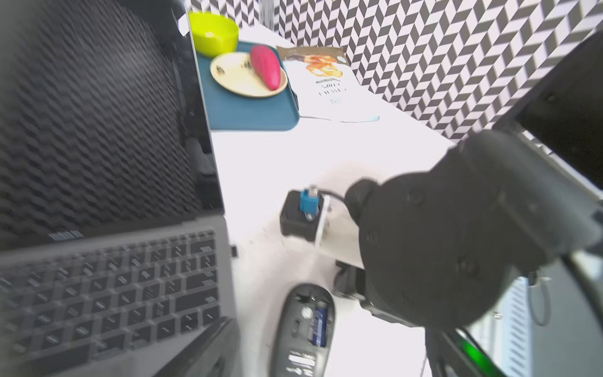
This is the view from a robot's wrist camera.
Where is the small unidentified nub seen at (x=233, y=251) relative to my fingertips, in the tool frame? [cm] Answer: Left 9.5 cm, down 8.6 cm and forward 13.8 cm.
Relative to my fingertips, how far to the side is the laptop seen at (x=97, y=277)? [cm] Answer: Left 21.1 cm.
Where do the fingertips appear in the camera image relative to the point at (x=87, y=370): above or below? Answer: Above.
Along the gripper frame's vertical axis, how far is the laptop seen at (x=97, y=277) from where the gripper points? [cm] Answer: Down 7.3 cm.
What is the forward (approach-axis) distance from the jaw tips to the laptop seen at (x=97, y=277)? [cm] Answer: 8.9 cm.
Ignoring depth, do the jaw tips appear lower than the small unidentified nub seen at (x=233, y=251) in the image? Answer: Yes.
